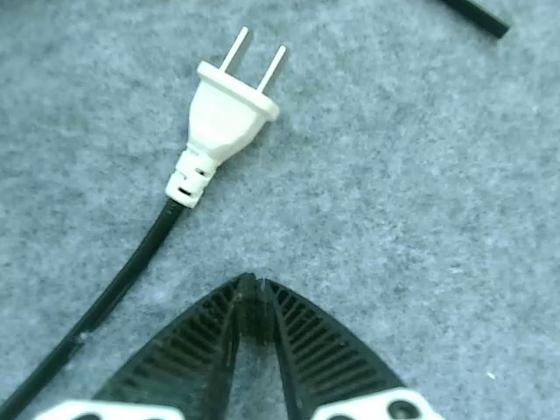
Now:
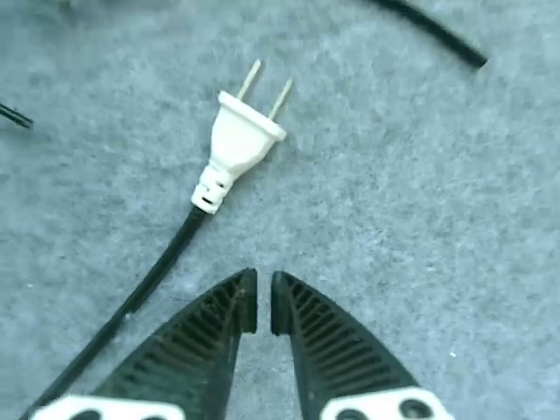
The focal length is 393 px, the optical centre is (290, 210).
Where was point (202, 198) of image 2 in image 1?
[179, 188]
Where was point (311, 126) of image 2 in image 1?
[307, 105]
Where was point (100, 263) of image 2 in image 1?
[53, 271]
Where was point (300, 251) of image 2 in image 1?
[298, 252]
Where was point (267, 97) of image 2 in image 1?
[255, 71]
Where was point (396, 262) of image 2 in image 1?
[415, 262]
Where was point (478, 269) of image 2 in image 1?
[514, 271]
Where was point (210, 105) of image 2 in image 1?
[188, 83]
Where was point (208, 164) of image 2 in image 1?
[186, 148]
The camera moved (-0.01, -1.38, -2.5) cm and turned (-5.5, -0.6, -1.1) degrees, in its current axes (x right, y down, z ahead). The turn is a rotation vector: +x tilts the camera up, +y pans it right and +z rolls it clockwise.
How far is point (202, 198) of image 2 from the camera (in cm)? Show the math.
In image 1: (179, 188)
Lens distortion: small
Without the rotation = (179, 188) rotated by (5.5, 0.6, 1.1) degrees = (183, 148)
Shift in y = 148 - 198 = -50 px
Pixels from centre = 148 - 210 = -62 px
Depth = (focal length * move down - pixels from centre * move ahead) / shift = (393 * (-1.38) - (-62) * (-2.5)) / (-50) = (-542.34 - 155) / (-50) = -697.34 / (-50) = 13.9 cm
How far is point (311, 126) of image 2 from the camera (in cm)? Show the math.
In image 1: (307, 105)
Lens distortion: small
Without the rotation = (307, 105) rotated by (5.5, 0.6, 1.1) degrees = (314, 64)
Shift in y = 64 - 126 = -62 px
Pixels from centre = 64 - 210 = -146 px
Depth = (focal length * move down - pixels from centre * move ahead) / shift = (393 * (-1.38) - (-146) * (-2.5)) / (-62) = (-542.34 - 365) / (-62) = -907.34 / (-62) = 14.6 cm
